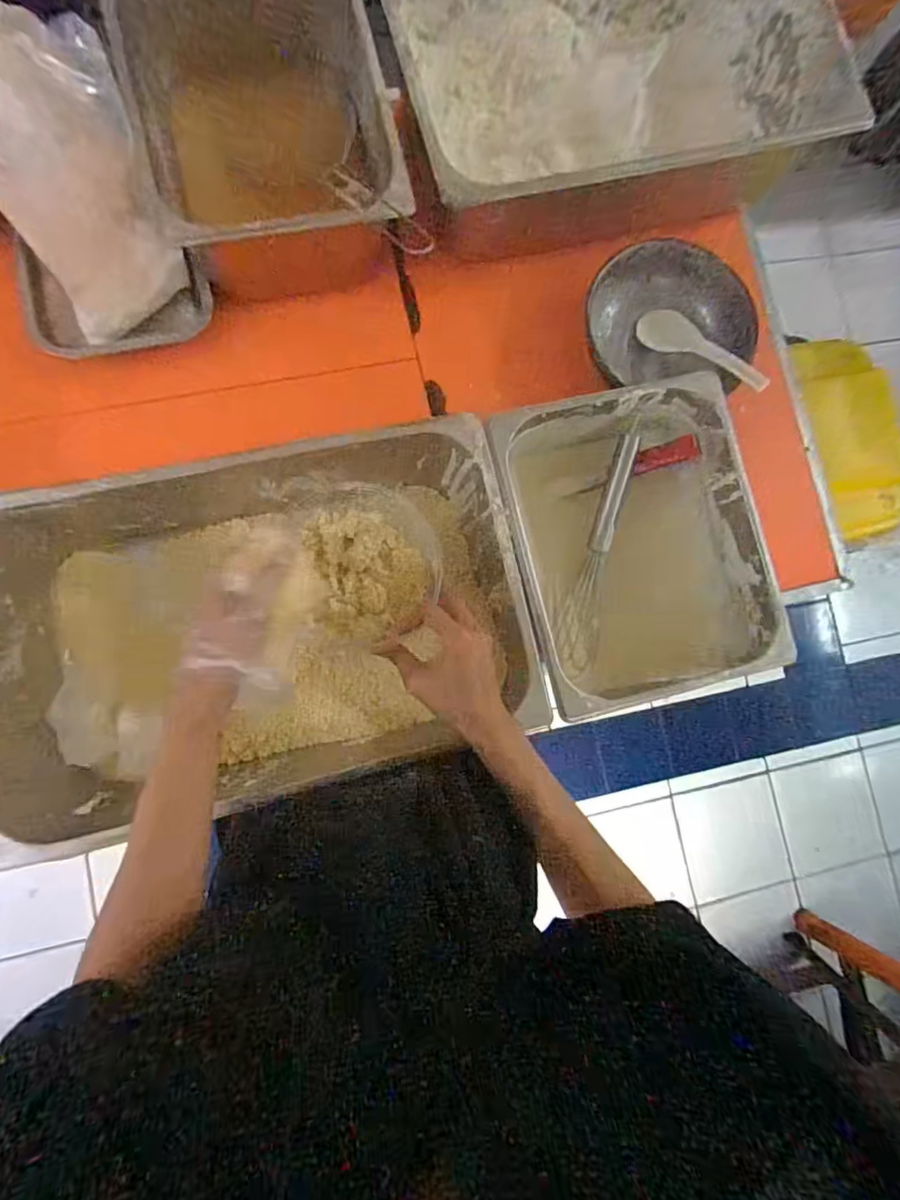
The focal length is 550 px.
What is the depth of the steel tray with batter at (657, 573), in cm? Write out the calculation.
Opposite edges: (602, 391), (677, 695)
Actual size parallel to the image plane ≈ 35.1 cm
Apparent size = sqrt((677 - 602)^2 + (695 - 391)^2) = 313 px
Depth = focal length * actual size / apparent size = 550 * 35.1 / 313 = 61.7 cm
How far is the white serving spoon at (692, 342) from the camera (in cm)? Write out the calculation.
Opposite edges: (634, 329), (769, 382)
Actual size parallel to the image plane ≈ 18.9 cm
Apparent size = sqrt((769 - 634)^2 + (382 - 329)^2) = 145 px
Depth = focal length * actual size / apparent size = 550 * 18.9 / 145 = 71.7 cm
